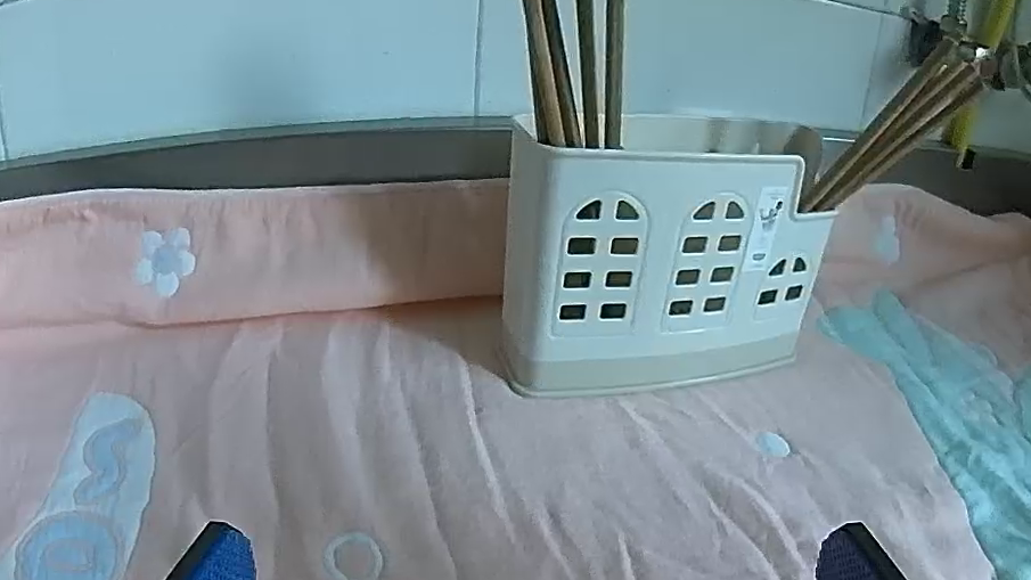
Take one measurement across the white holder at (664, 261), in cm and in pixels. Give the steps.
Actual span ≈ 15.5 cm
Edge pixels: (668, 116), (668, 385)
Span in the image = 385 − 116 = 269 px
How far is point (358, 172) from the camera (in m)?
0.422
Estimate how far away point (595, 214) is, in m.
0.336
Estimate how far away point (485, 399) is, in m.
0.380
